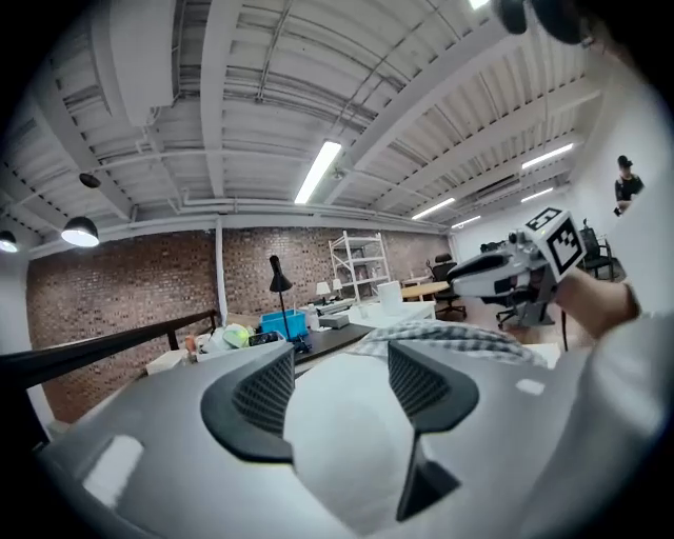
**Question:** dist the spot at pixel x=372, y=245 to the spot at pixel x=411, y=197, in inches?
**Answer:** 66.5

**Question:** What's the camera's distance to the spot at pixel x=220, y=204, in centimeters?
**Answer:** 212.7

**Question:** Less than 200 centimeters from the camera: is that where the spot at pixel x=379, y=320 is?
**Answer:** yep

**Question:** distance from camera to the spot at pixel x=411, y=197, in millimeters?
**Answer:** 3835

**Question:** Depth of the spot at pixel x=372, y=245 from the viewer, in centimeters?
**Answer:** 398.4

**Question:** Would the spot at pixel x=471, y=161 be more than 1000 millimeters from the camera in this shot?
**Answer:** yep

